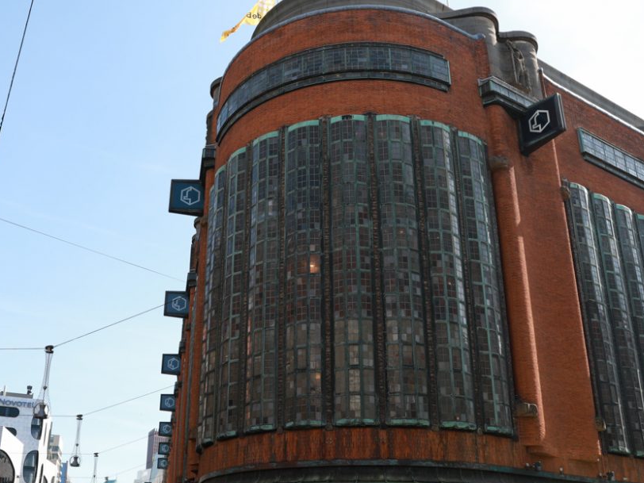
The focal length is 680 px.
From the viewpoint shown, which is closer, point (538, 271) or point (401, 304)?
point (401, 304)

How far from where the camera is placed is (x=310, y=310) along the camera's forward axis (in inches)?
1101

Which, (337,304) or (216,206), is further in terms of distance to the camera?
(216,206)

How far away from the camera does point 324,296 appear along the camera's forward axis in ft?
92.5

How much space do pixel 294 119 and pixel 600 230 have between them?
57.4 ft

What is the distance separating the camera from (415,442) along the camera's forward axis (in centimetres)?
2543

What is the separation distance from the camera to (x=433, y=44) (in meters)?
34.8

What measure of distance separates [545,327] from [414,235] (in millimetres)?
7814

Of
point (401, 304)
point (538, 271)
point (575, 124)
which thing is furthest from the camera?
point (575, 124)

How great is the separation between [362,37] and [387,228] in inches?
409

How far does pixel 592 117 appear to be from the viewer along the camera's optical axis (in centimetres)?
4160

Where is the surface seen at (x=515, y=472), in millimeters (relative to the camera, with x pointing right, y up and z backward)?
(7406, -8919, -26595)

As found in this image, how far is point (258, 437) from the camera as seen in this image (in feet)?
88.5

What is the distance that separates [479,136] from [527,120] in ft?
10.4

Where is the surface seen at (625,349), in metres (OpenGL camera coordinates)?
(14.61, -5.28, -34.34)

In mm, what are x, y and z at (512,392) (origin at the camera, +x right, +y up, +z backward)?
(7749, -6191, -28409)

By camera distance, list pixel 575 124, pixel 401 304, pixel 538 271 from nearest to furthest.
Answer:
pixel 401 304
pixel 538 271
pixel 575 124

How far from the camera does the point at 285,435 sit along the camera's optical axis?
86.4 ft

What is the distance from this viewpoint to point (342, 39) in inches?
1334

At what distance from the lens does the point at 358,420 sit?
84.0ft

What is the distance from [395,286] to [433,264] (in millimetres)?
2097

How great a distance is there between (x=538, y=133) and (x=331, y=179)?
11030 millimetres

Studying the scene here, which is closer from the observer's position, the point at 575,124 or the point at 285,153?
the point at 285,153
